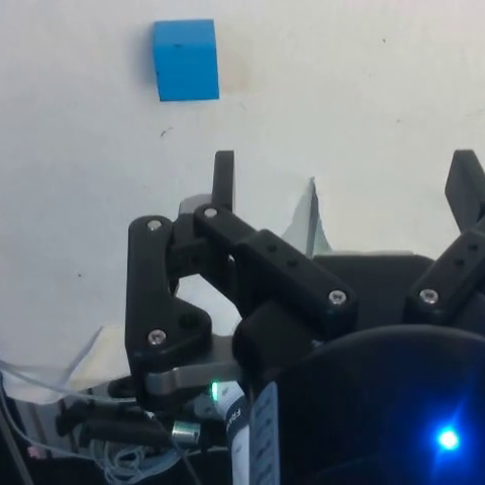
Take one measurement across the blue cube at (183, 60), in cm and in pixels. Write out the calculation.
Real size ≈ 5.0 cm
Edges: (154, 62), (216, 58)
Size in the image = √((216 − 154)² + (62 − 58)²) = 62 px
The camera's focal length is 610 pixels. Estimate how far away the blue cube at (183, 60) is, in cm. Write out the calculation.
Distance = focal length × real size ÷ size in the image = 610 × 5.0 ÷ 62 = 49.2 cm
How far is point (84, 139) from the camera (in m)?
0.590
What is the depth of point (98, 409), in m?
0.859
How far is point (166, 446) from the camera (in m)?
0.897
